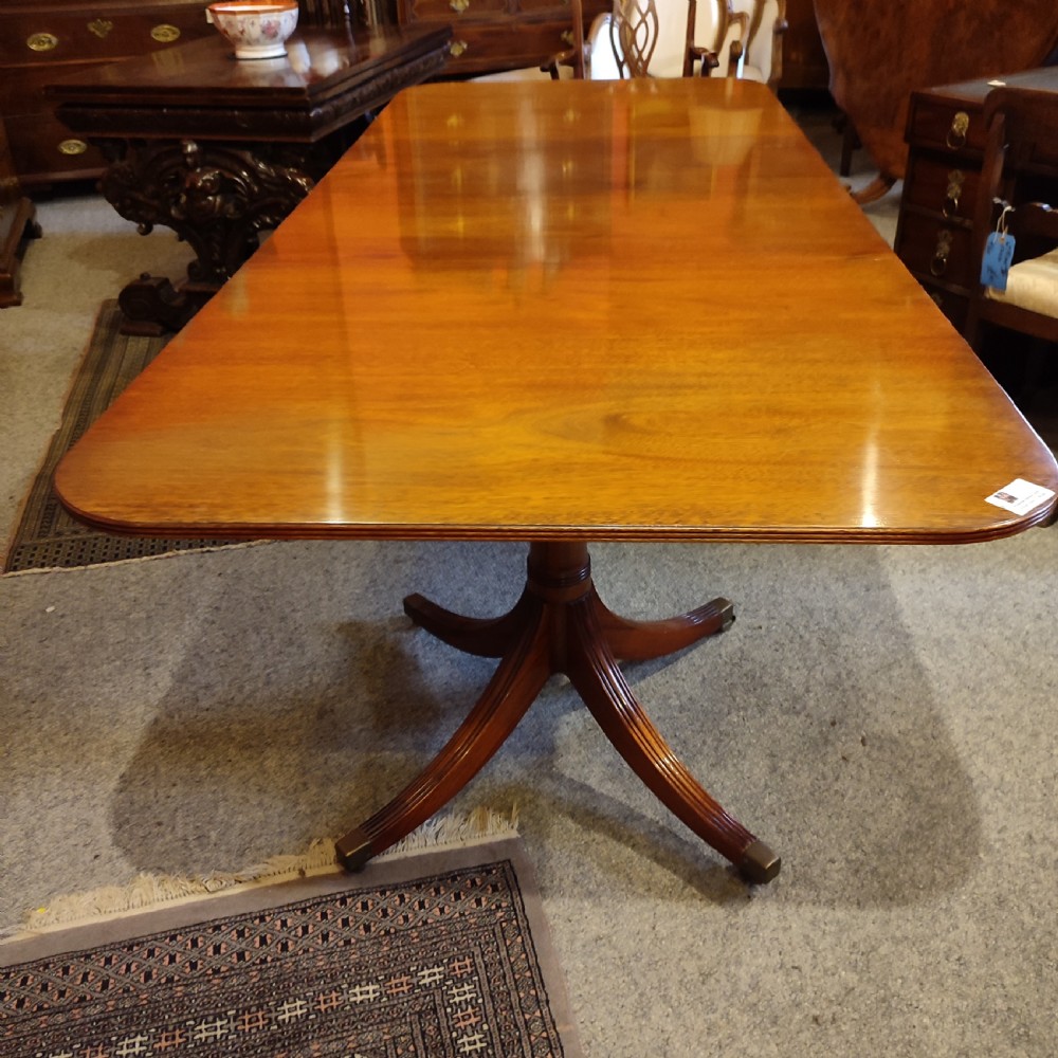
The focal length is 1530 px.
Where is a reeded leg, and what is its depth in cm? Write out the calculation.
Pixel: (655, 749)
Endpoints: (568, 626), (756, 880)
Apparent size = √((756 − 568)² + (880 − 626)²) = 316 px
Actual size ≈ 45.0 cm
Distance = focal length × actual size ÷ apparent size = 1530 × 45.0 ÷ 316 = 217.9 cm
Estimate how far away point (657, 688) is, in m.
2.437
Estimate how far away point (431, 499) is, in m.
1.583
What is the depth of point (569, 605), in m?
2.227
